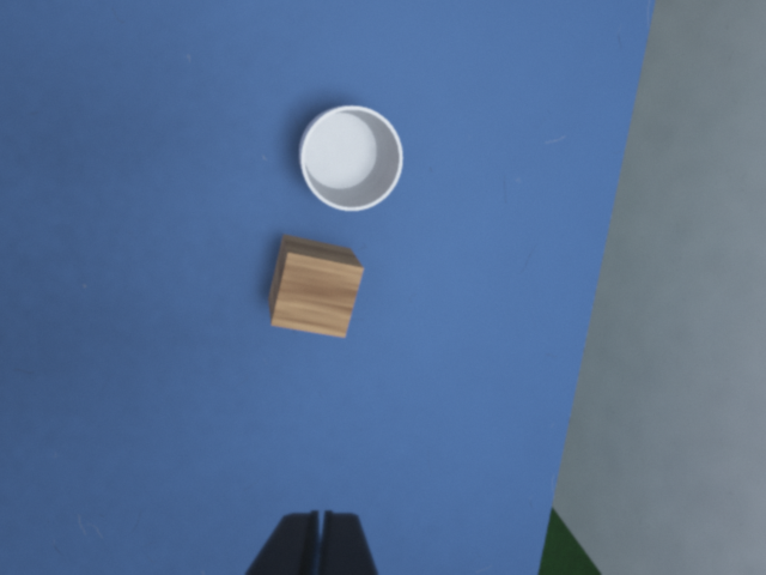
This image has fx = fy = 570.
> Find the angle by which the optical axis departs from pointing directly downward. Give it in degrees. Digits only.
23
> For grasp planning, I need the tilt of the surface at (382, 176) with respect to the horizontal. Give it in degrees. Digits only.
86
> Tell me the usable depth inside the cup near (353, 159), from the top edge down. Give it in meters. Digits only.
0.040
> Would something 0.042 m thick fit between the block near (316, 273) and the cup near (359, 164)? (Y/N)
N
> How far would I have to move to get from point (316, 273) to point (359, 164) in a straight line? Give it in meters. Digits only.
0.068
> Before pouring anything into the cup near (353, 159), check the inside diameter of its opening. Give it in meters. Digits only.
0.047
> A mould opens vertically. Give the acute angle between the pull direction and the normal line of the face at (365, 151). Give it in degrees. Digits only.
0
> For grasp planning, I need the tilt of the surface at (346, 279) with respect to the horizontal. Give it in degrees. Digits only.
0
